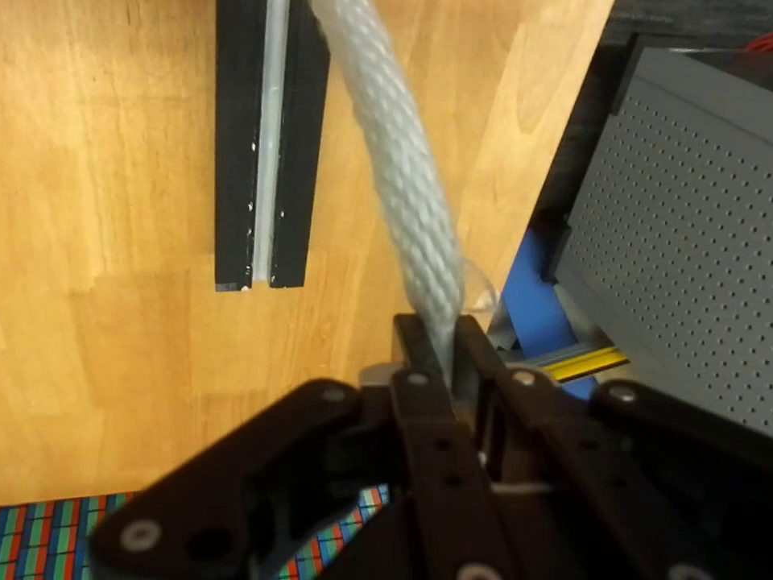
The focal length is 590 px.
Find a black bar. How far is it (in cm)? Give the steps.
Pixel: (231, 167)
Endpoints: (215, 144), (256, 146)
Apparent size = √((256 - 215)² + (146 - 144)²) = 41 px
True size ≈ 2.6 cm
Distance from the camera = focal length · true size / apparent size = 590 · 2.6 / 41 = 37.4 cm
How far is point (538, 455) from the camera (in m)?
0.103
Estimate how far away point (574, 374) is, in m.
1.216
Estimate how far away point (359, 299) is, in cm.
55.5
